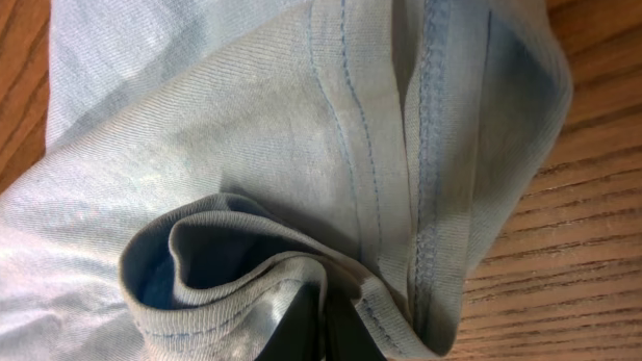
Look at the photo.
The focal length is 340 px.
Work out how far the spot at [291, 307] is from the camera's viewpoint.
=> I'd say 3.0 inches.
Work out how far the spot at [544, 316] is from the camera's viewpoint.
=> I'd say 4.0 inches.
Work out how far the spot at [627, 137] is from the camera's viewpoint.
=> I'd say 3.0 inches.
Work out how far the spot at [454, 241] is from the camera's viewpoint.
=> I'd say 3.8 inches.
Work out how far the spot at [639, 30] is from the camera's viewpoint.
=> I'd say 2.7 inches.
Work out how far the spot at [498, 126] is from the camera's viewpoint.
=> I'd say 3.3 inches.
